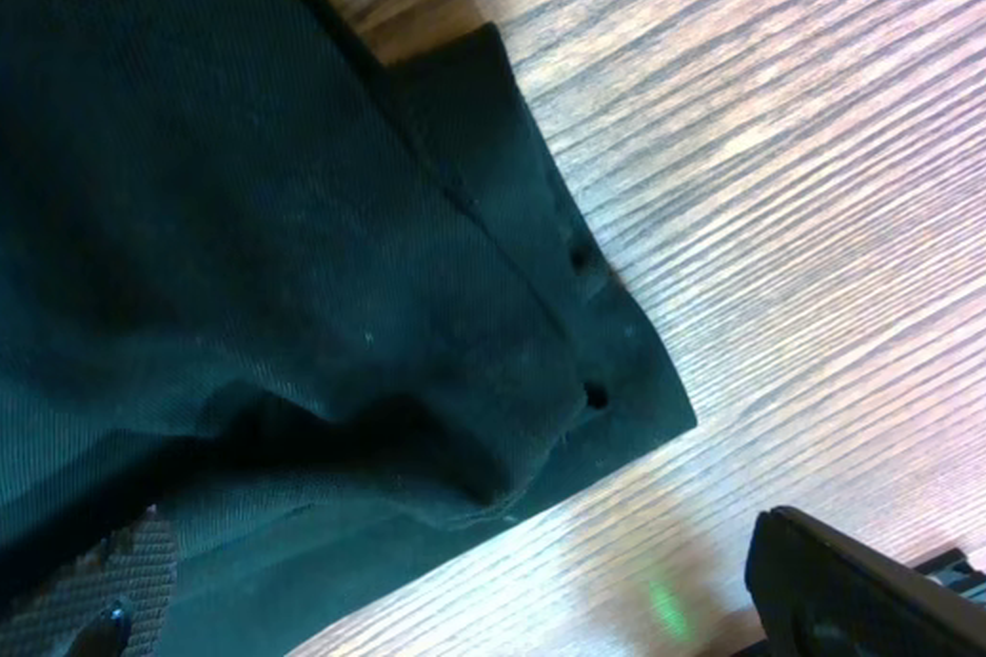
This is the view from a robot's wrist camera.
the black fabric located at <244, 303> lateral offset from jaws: Left 4.7 cm
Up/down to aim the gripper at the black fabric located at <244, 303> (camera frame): Up
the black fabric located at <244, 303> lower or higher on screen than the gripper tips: Higher
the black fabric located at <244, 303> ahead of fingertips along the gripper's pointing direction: 5.0 cm
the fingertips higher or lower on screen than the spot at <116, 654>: Higher
